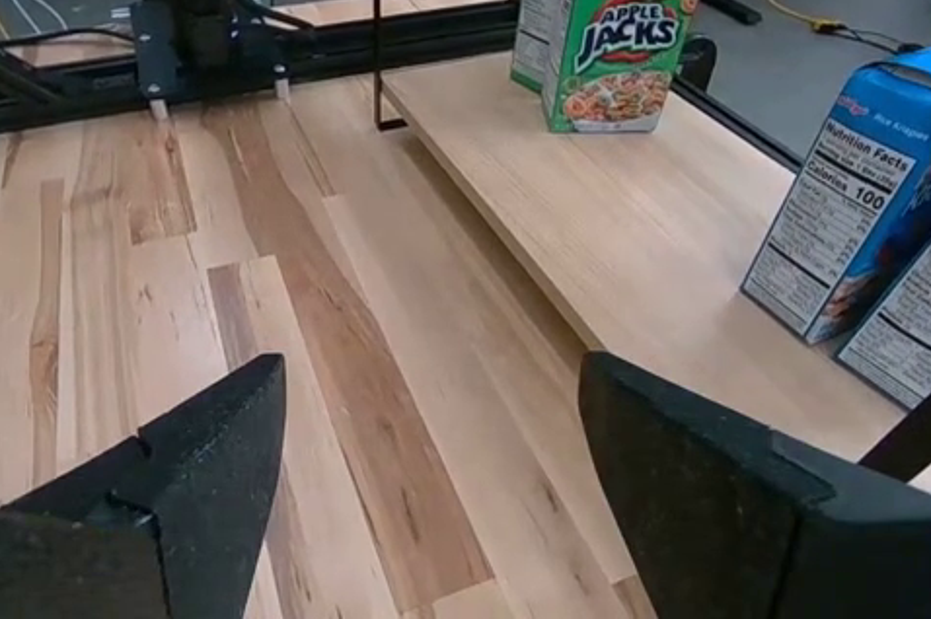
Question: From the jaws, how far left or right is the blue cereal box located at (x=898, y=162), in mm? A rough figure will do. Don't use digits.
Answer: Right: one hundred eighty-three millimetres

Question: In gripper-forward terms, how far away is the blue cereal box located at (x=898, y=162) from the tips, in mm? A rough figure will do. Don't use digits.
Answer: One hundred thirty-eight millimetres

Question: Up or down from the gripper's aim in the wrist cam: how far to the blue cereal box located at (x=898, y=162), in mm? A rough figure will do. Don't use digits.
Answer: Up: ten millimetres

